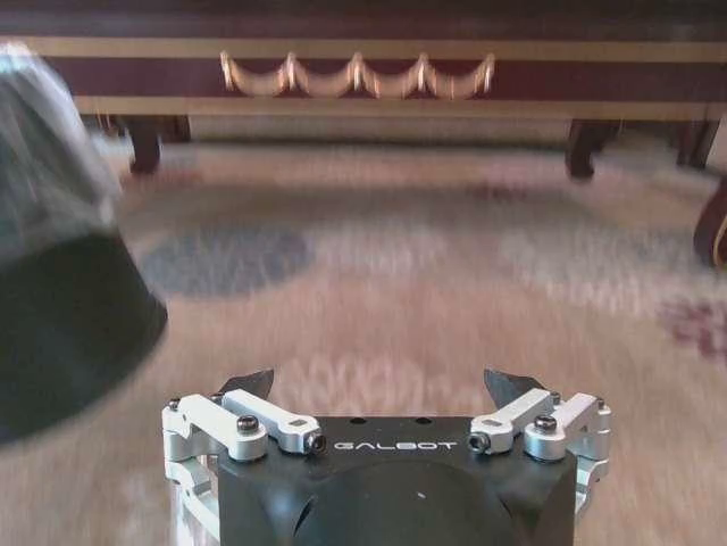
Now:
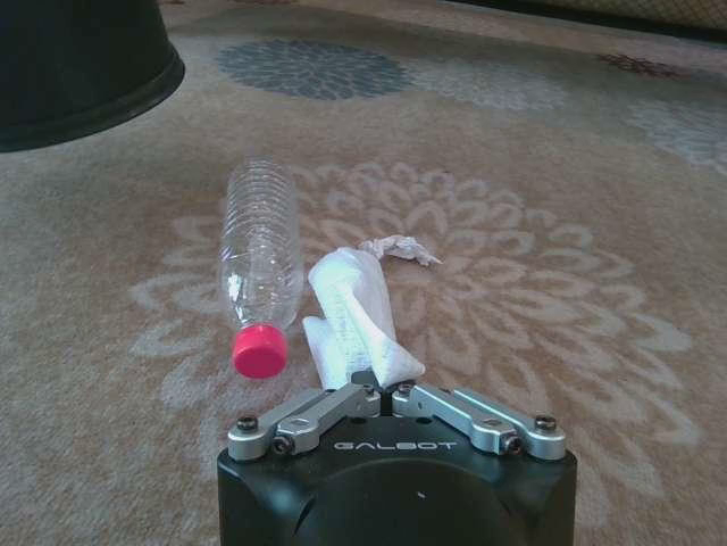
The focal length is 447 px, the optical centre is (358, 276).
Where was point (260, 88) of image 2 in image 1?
[181, 295]
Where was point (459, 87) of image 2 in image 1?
[356, 252]
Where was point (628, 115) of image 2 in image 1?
[497, 252]
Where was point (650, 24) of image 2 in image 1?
[501, 147]
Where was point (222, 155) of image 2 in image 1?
[156, 388]
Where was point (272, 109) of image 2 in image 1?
[195, 320]
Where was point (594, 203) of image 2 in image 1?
[480, 359]
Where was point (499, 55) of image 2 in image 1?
[385, 206]
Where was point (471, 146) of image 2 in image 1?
[374, 321]
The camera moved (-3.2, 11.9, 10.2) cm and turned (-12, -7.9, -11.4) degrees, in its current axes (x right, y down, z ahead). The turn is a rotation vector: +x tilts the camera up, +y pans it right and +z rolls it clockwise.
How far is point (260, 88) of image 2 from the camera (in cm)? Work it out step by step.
Match in image 1: (181, 295)
Lens distortion: small
Corrected for the turn = (181, 295) rotated by (12, 7.9, 11.4) degrees = (255, 174)
Disparity in y = 174 − 88 = 86 px
Pixels from centre = 174 − 276 = -102 px
Depth = (focal length × move down − pixels from centre × move ahead) / disparity = (447 × 11.9 − (-102) × 10.2) / 86 = (5319.3 − (-1040.4)) / 86 = 6359.7 / 86 = 74.0 cm
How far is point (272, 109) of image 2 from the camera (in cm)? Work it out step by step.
Match in image 1: (195, 320)
Lens distortion: small
Corrected for the turn = (195, 320) rotated by (12, 7.9, 11.4) degrees = (265, 200)
Disparity in y = 200 − 109 = 91 px
Pixels from centre = 200 − 276 = -76 px
Depth = (focal length × move down − pixels from centre × move ahead) / disparity = (447 × 11.9 − (-76) × 10.2) / 91 = (5319.3 − (-775.2)) / 91 = 6094.5 / 91 = 67.0 cm
